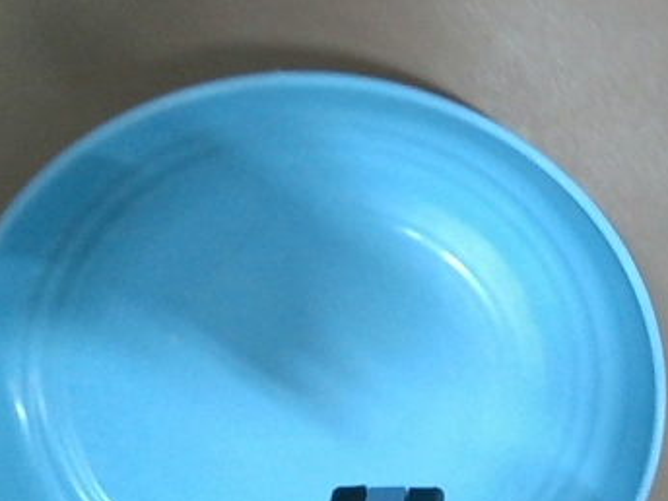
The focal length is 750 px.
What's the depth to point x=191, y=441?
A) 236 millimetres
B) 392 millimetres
A

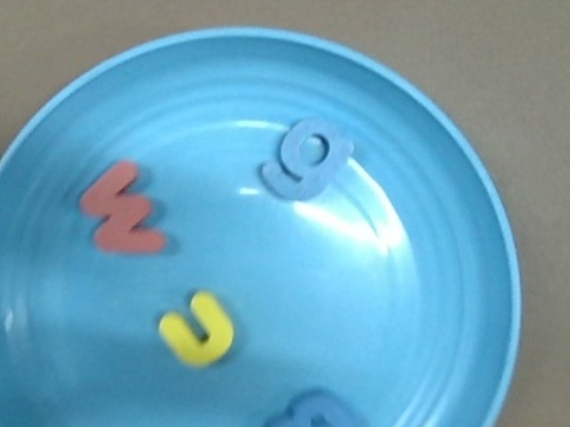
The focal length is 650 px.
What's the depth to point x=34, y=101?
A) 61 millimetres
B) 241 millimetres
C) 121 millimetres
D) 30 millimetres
B

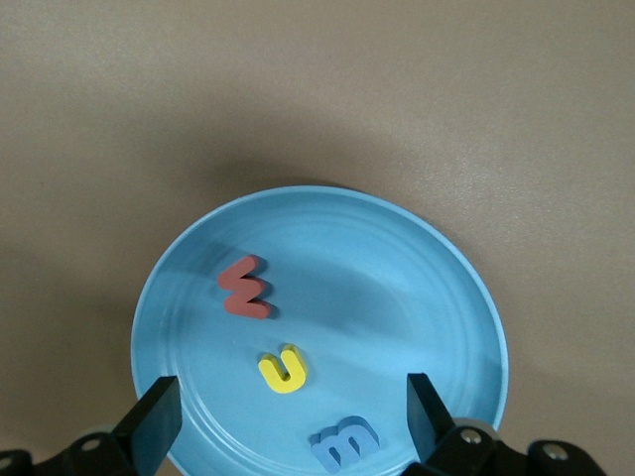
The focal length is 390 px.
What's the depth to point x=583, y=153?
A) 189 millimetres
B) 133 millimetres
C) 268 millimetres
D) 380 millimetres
A

